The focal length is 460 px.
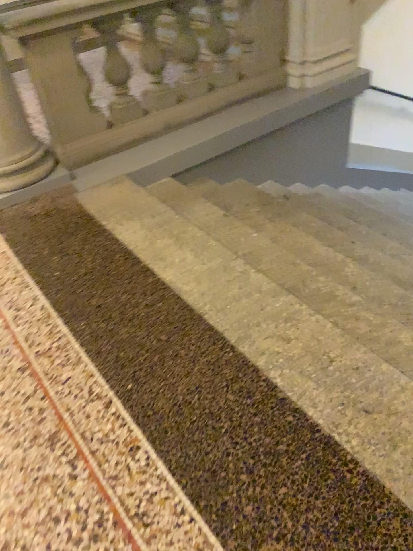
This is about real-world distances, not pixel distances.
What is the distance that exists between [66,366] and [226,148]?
214 centimetres

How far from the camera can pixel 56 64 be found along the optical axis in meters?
2.61

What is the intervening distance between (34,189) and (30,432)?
1645 mm

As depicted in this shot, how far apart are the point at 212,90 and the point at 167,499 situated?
9.60 ft

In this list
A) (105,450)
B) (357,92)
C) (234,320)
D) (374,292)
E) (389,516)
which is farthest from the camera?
(357,92)

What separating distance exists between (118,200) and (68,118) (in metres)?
0.64

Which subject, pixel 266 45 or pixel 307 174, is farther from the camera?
pixel 307 174

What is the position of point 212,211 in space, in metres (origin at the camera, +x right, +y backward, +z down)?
(0.05, -2.77, -0.36)

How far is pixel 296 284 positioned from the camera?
216 cm

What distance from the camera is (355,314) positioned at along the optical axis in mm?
1993

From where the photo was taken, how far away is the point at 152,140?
126 inches

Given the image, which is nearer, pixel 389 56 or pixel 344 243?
pixel 344 243

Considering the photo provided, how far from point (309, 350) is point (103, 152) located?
6.55 feet

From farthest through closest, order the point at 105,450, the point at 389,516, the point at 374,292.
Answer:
the point at 374,292 → the point at 105,450 → the point at 389,516

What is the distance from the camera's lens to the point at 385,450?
53.4 inches

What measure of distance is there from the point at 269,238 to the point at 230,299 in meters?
0.76

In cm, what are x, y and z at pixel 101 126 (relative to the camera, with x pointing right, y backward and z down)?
(-70, -306, -96)

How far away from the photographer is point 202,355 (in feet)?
5.61

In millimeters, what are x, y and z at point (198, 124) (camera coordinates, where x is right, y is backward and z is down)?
(-56, -3326, -1056)

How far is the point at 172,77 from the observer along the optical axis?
426cm

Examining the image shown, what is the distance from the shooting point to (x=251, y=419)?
1.48m

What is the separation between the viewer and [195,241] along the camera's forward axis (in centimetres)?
224
